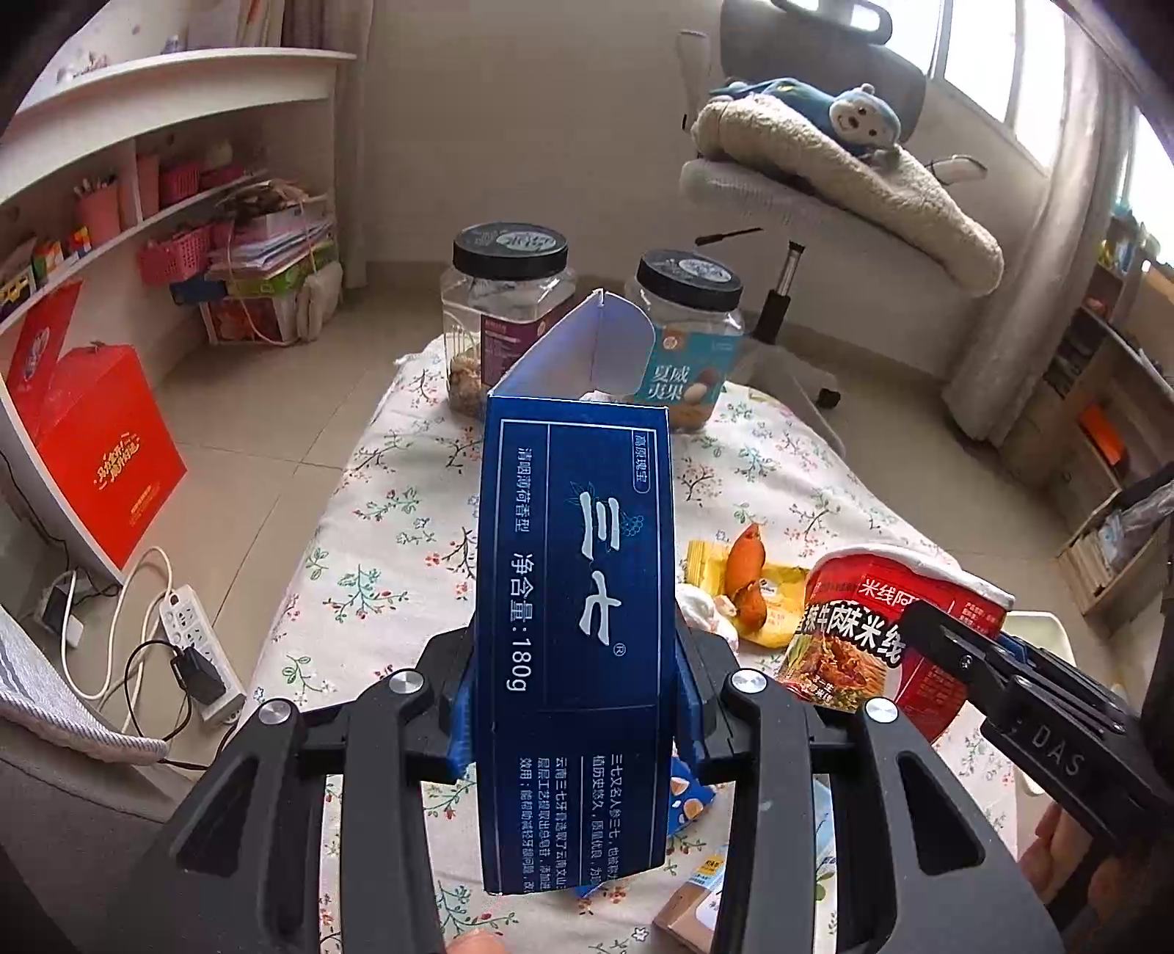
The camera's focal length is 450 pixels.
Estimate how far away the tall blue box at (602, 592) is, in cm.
9.0
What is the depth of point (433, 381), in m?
0.441
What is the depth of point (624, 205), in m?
1.023
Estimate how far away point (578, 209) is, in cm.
103.5
